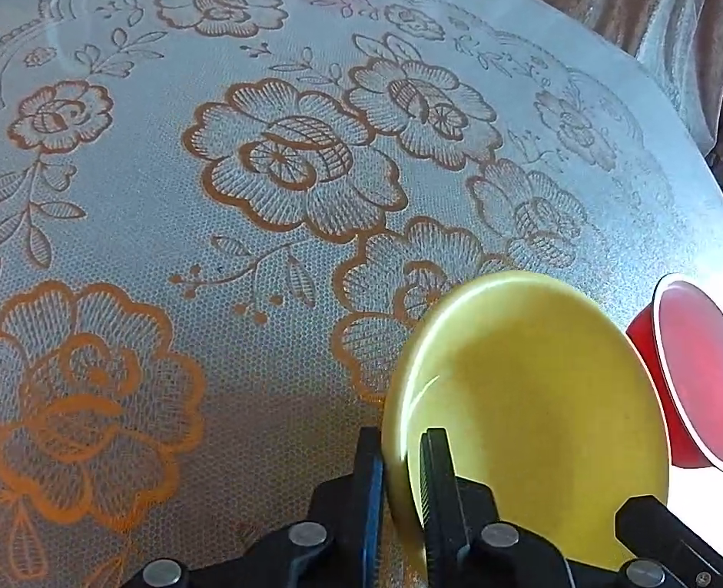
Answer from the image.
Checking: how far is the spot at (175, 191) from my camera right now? approximately 19.3 cm
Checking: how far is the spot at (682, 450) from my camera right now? approximately 17.6 cm
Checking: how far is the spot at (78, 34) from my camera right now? approximately 21.8 cm
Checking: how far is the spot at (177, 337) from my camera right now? approximately 16.4 cm
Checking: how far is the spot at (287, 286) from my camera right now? approximately 19.1 cm
